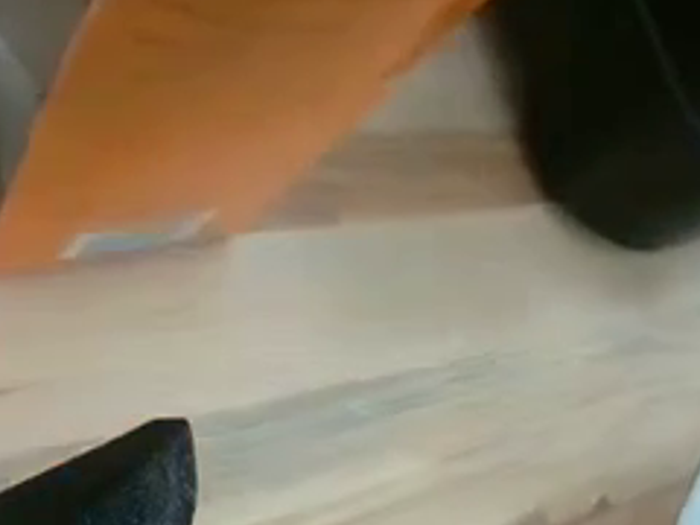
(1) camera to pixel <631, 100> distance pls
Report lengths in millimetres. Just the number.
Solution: 269
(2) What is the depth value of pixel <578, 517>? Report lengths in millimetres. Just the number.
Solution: 276
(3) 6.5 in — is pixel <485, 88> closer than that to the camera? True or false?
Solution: false
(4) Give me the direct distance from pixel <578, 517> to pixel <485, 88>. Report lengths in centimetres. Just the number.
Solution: 13.9
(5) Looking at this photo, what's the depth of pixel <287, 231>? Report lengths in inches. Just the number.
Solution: 10.1
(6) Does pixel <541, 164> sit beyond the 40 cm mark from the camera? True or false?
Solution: false
